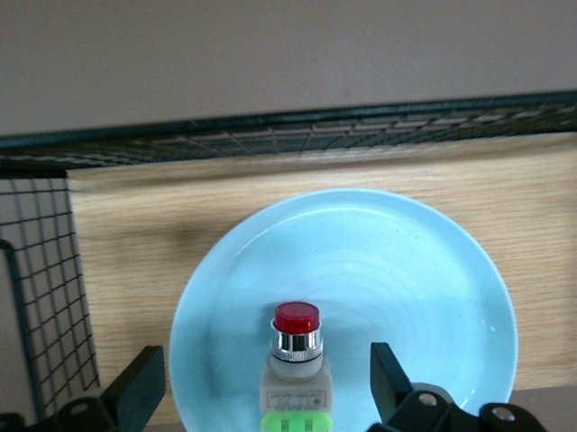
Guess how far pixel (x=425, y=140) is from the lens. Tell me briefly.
In this image, the depth of pixel (x=425, y=140) is roughly 0.20 m.
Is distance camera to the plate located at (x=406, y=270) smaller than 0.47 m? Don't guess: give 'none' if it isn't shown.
Yes.
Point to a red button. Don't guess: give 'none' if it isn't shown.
(x=297, y=360)
